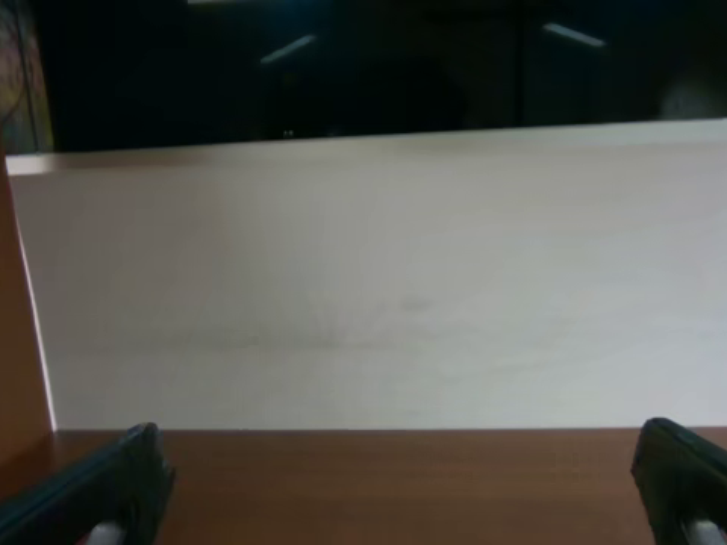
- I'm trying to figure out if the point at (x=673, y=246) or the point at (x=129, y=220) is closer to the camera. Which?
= point at (x=673, y=246)
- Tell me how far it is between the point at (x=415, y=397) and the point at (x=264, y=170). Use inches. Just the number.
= 13.9
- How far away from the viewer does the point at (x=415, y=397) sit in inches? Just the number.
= 25.6
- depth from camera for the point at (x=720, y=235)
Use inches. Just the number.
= 21.9
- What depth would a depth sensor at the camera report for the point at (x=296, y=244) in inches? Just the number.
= 25.3
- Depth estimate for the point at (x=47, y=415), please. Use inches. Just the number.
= 28.9
